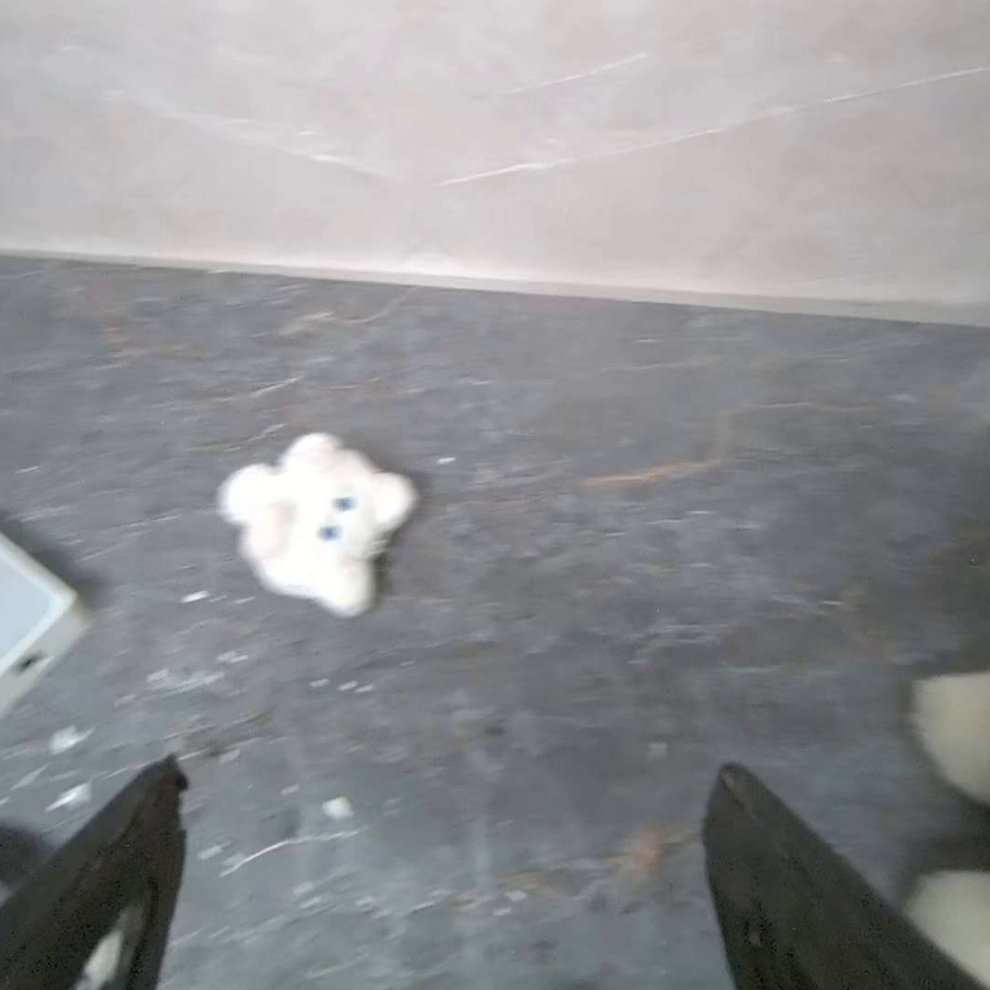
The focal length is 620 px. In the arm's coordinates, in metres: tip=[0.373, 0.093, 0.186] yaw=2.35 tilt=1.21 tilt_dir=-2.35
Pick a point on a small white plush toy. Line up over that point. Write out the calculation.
Small white plush toy: at (314, 511)
Going straight down, the gripper lands at: (457, 939)
Error right in the image ≈ -0.065 m
Error up in the image ≈ 0.151 m
Image right, in the arm's axes = (cos(yaw), sin(yaw)) = (cos(2.35), sin(2.35)) = (-0.703, 0.711)
Image up, in the arm's axes = (-sin(yaw), cos(yaw)) = (-0.711, -0.703)
Move = error right × image right + error up × image up = -0.065 × (-0.703, 0.711) + 0.151 × (-0.711, -0.703) = (-0.062, -0.152) m
New position = tip + move = (0.373, 0.093) + (-0.062, -0.152) = (0.311, -0.059) m
Distance to move = √((-0.062)² + (-0.152)²) = 0.164 m
Lined up to begin with (within 0.02 m)? 0.164 ≥ 0.02, so no
